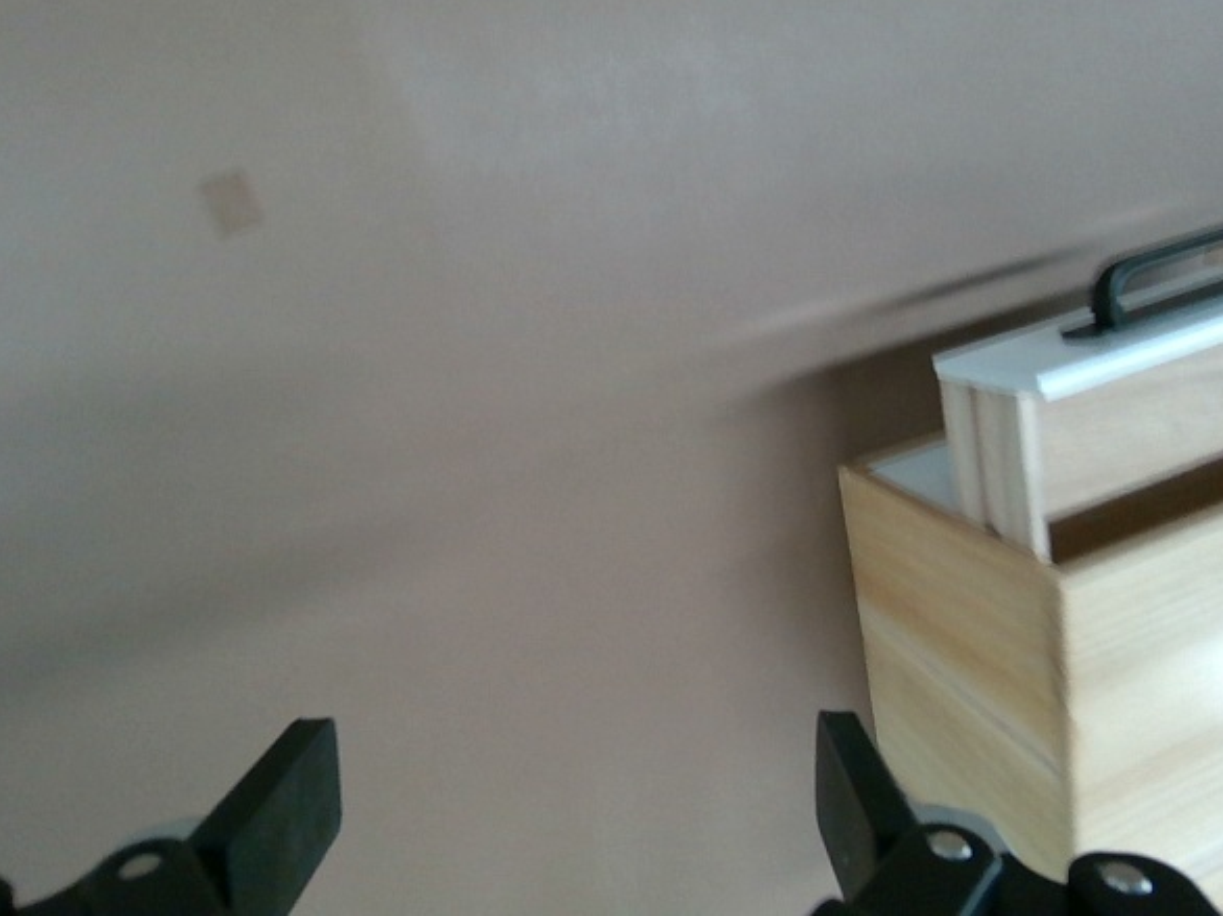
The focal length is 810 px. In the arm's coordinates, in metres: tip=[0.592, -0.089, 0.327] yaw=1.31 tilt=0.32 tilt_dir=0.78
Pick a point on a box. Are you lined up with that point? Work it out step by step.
Box: pixel (992, 622)
Going straight down, the gripper lands at: (456, 398)
Error right in the image ≈ 0.269 m
Error up in the image ≈ -0.117 m
Image right, in the arm's axes = (cos(yaw), sin(yaw)) = (cos(1.31), sin(1.31)) = (0.258, 0.966)
Image up, in the arm's axes = (-sin(yaw), cos(yaw)) = (-0.966, 0.258)
Move = error right · image right + error up · image up = 0.269 · (0.258, 0.966) + (-0.117) · (-0.966, 0.258) = (0.182, 0.230) m
Goal = tip + move = (0.592, -0.089) + (0.182, 0.230) = (0.774, 0.141) m
Distance to move = √(0.182² + 0.230²) = 0.293 m
Lined up (within 0.02 m)? 0.293 ≥ 0.02, so no
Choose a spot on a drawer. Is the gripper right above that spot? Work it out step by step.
Drawer: pixel (1115, 364)
Going straight down, the gripper lands at: (456, 398)
Error right in the image ≈ 0.289 m
Error up in the image ≈ 0.033 m
Image right, in the arm's axes = (cos(yaw), sin(yaw)) = (cos(1.31), sin(1.31)) = (0.258, 0.966)
Image up, in the arm's axes = (-sin(yaw), cos(yaw)) = (-0.966, 0.258)
Move = error right · image right + error up · image up = 0.289 · (0.258, 0.966) + 0.033 · (-0.966, 0.258) = (0.043, 0.288) m
Goal = tip + move = (0.592, -0.089) + (0.043, 0.288) = (0.635, 0.199) m
Distance to move = √(0.043² + 0.288²) = 0.291 m
Lined up (within 0.02 m)? 0.291 ≥ 0.02, so no
